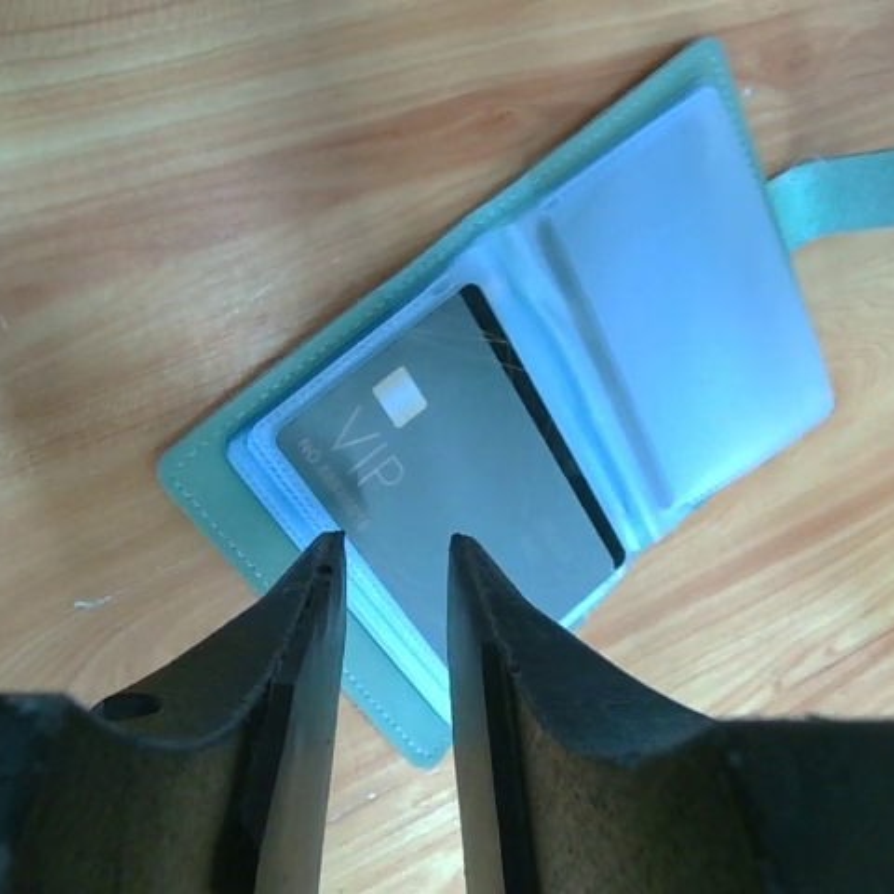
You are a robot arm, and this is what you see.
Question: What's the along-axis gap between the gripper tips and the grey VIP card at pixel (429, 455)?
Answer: about 1.2 inches

